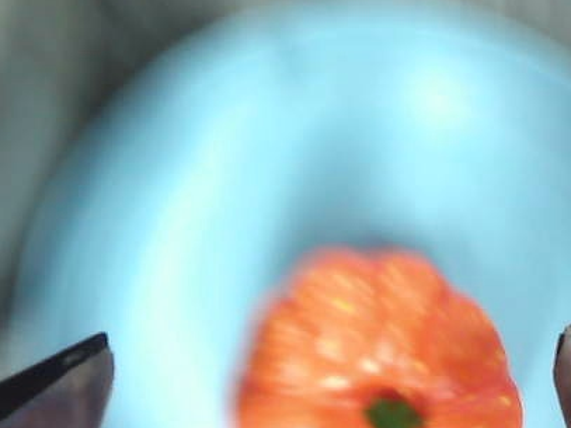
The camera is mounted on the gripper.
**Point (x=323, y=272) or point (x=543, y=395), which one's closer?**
point (x=323, y=272)

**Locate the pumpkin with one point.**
(x=369, y=386)

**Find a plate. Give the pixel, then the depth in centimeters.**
(x=369, y=134), 21cm

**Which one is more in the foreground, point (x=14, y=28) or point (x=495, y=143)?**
point (x=14, y=28)

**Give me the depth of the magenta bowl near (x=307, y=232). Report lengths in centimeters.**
Not in view

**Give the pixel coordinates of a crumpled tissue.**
Not in view

